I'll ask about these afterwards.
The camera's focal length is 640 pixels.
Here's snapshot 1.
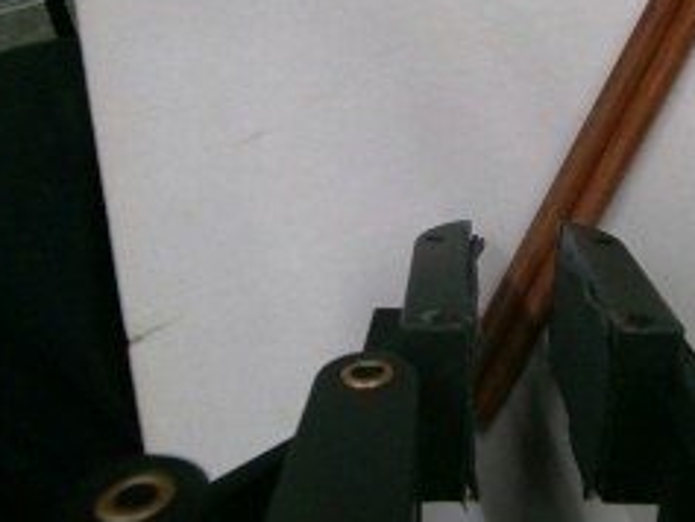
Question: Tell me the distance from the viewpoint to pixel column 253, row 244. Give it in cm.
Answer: approx. 12.8 cm

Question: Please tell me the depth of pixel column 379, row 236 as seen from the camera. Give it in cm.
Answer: approx. 12.4 cm

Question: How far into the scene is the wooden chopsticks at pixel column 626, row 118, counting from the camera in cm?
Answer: approx. 12.0 cm

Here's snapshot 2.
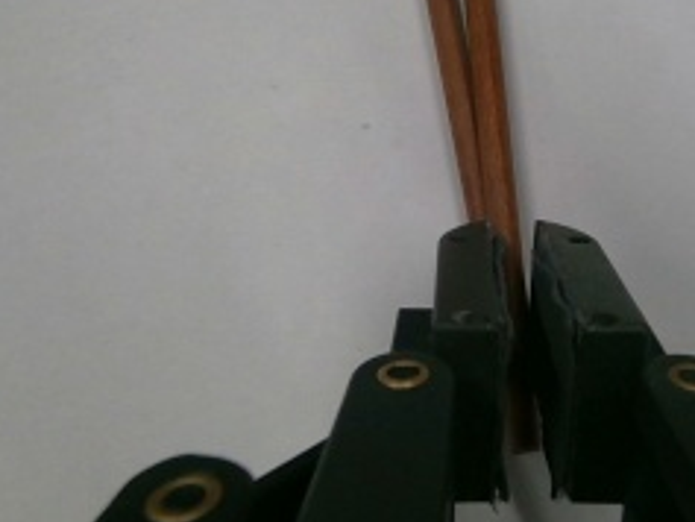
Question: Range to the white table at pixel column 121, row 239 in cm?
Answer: approx. 13.0 cm

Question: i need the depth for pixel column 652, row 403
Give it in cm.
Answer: approx. 6.1 cm

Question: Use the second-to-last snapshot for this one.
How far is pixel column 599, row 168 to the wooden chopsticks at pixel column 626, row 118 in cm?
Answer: approx. 1.7 cm

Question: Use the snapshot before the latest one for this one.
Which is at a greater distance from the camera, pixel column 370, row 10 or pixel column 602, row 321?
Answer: pixel column 370, row 10

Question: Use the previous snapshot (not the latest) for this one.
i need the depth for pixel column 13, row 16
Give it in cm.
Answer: approx. 129.2 cm

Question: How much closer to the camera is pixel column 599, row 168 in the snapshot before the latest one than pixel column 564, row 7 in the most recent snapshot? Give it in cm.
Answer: 2.3 cm

